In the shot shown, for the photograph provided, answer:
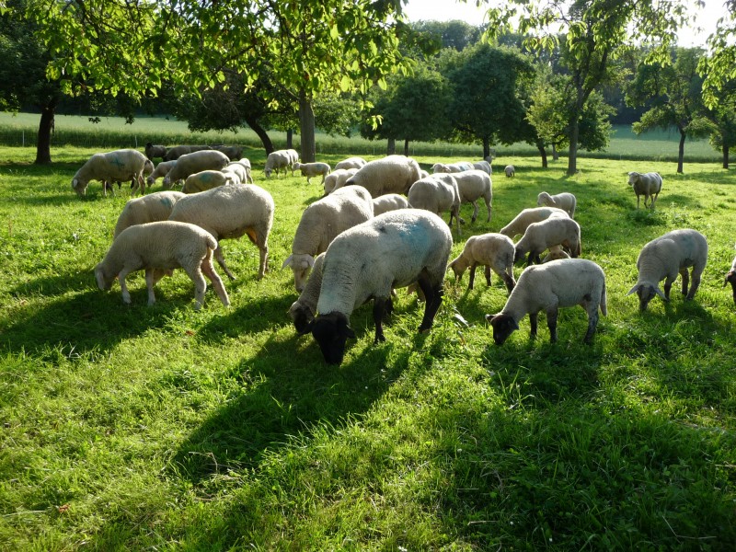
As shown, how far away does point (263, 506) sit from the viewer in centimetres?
334

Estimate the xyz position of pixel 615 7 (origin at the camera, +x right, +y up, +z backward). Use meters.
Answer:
(3.93, 4.27, -7.61)

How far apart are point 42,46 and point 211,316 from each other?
2275 cm

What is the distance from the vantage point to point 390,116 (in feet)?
125

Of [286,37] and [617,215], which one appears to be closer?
[286,37]

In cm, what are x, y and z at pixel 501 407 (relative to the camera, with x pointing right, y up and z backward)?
(125, -123, -448)

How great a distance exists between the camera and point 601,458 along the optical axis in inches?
143

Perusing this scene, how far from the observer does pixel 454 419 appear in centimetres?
431

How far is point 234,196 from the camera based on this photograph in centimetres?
835

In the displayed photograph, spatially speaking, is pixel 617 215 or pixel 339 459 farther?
pixel 617 215

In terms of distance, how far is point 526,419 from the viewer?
4203 millimetres

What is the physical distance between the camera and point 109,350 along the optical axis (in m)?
5.60

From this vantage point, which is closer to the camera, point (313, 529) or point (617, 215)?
point (313, 529)

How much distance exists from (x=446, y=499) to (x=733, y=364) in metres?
3.99

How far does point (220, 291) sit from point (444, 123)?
117 ft

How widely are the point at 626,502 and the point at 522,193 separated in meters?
17.6

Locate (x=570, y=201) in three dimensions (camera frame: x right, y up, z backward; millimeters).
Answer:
(5559, 2055, -13109)

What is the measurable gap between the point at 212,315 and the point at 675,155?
68.5 metres

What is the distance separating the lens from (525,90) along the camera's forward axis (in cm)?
4331

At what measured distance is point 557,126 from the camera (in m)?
33.4

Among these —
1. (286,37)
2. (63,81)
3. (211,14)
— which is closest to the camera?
(211,14)

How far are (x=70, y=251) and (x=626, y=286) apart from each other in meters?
9.97

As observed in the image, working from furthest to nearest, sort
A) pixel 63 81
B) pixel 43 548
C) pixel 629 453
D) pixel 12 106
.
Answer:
pixel 12 106 → pixel 63 81 → pixel 629 453 → pixel 43 548
